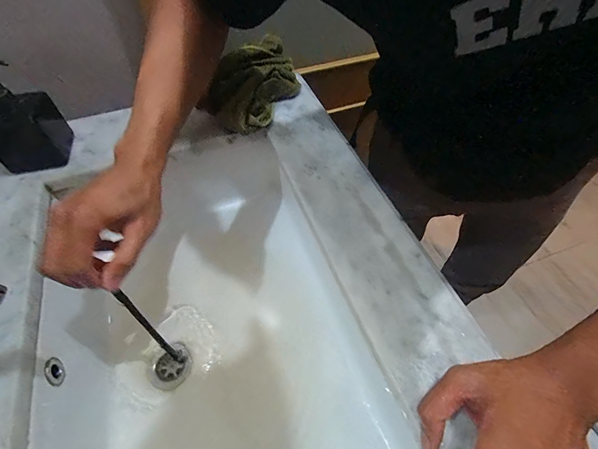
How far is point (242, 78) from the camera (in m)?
0.440
